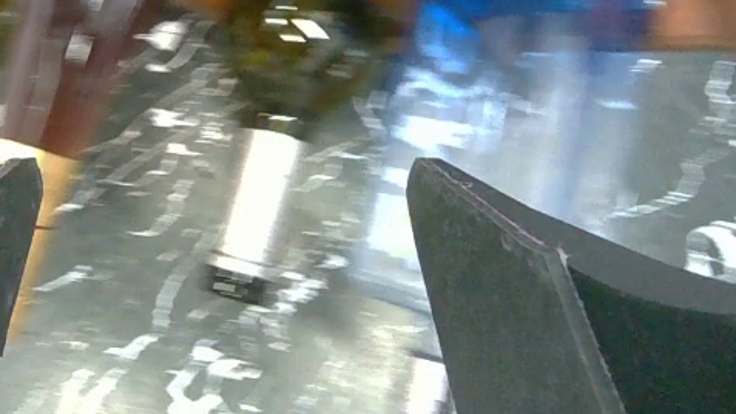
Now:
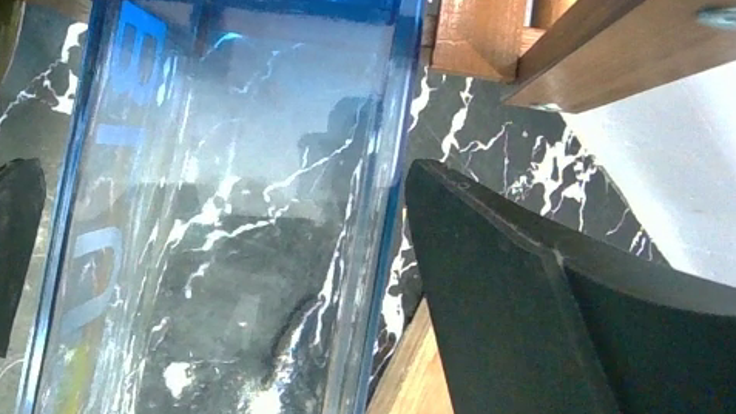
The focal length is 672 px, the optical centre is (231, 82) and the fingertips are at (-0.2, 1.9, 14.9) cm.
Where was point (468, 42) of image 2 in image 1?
[678, 17]
